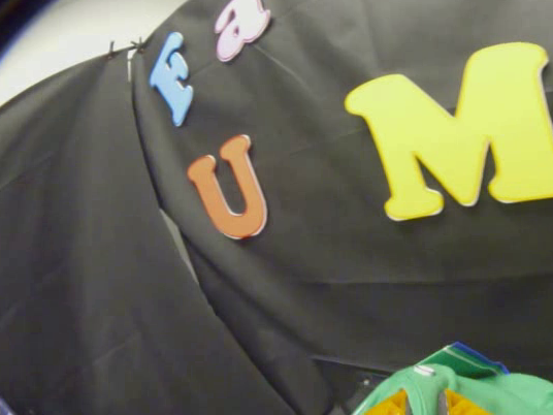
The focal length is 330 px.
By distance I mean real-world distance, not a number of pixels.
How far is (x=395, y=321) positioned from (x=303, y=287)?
28.5 cm

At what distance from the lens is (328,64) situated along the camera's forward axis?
2.073 feet

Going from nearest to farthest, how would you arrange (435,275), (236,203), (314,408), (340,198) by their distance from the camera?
(435,275)
(340,198)
(236,203)
(314,408)

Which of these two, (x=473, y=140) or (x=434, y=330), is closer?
(x=473, y=140)

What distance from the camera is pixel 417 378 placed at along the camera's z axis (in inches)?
4.81

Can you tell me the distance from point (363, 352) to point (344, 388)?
0.318 meters

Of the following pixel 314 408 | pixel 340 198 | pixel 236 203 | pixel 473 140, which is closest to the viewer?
pixel 473 140

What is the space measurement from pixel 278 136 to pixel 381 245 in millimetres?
381

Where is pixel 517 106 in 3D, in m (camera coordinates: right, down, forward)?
(0.351, -0.207, 0.408)

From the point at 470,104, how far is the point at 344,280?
55.5cm

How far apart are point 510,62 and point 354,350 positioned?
3.079ft

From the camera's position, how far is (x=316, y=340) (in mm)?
991

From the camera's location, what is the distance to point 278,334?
1.125m

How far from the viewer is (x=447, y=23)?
444 mm

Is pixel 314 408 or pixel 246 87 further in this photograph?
pixel 314 408

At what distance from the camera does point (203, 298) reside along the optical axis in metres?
1.143

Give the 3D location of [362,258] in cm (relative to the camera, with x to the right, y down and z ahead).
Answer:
(19.7, 13.5, 73.6)

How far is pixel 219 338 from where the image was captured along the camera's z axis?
1122 mm

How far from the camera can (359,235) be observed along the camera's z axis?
71.8cm

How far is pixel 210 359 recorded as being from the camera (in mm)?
1100

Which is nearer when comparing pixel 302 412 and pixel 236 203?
pixel 236 203

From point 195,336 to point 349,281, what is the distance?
65.9 cm

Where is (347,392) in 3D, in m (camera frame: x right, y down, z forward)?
(0.202, 0.781, 1.045)
